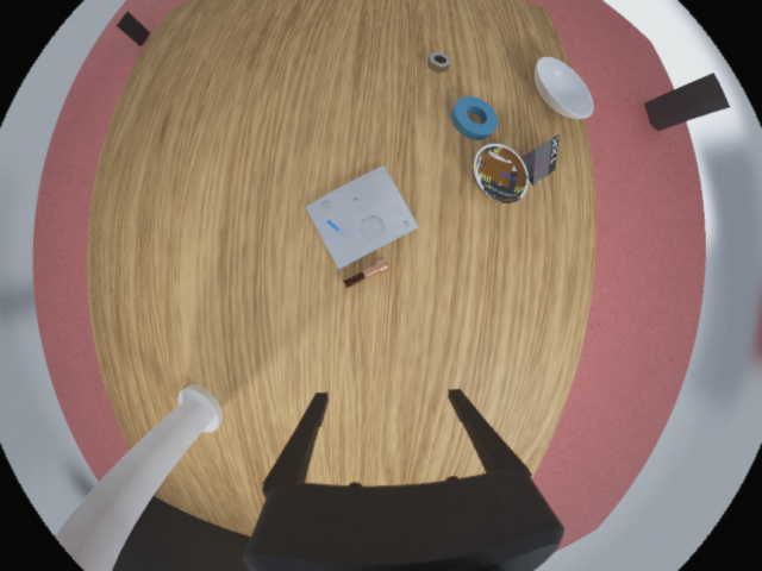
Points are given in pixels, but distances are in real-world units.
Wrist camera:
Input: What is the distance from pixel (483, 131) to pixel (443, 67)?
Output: about 12.9 cm
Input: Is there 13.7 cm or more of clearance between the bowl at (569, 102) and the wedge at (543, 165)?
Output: no
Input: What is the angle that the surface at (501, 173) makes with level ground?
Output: about 0 deg
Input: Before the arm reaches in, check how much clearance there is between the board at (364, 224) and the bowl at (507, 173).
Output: about 9.8 cm
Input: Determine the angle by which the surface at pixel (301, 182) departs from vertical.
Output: about 90 deg
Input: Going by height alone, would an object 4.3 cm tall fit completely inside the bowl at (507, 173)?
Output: no
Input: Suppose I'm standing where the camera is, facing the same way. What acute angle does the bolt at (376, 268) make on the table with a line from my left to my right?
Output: about 28 deg
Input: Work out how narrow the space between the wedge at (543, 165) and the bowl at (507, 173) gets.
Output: about 1.1 cm
